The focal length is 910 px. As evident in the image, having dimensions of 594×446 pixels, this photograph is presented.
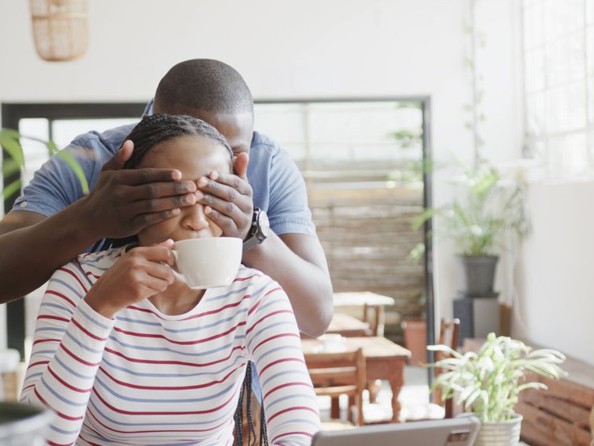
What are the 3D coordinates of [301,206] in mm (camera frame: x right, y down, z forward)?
(7, -27, 1526)

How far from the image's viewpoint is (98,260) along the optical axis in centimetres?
117

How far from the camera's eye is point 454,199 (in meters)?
6.00

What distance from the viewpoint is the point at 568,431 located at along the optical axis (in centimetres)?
422

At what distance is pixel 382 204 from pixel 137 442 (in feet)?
25.4

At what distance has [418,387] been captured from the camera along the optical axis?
6.86 meters

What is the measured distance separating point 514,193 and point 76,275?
16.0ft

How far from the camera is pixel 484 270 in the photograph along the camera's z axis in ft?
18.8

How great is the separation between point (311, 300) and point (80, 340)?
1.57 ft

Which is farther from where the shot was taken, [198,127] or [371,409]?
[371,409]

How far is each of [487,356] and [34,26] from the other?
3.31 m

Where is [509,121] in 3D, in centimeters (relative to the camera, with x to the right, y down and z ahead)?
(142, -68, 604)

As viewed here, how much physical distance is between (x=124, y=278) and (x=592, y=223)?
4196 mm

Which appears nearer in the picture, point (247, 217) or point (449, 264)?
point (247, 217)

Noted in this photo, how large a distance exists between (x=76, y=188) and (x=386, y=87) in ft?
15.3

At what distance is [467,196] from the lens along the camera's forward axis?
19.7 feet

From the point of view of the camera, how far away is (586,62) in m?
4.98

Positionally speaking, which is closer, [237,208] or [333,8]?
[237,208]

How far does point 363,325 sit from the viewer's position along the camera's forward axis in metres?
5.01

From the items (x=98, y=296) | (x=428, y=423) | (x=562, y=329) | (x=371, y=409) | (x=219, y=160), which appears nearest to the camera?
(x=428, y=423)

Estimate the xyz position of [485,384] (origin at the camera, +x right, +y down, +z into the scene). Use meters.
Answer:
(0.74, 0.63, 3.54)

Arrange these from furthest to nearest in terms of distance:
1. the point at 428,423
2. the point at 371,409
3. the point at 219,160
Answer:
1. the point at 371,409
2. the point at 219,160
3. the point at 428,423

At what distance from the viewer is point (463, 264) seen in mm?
5757
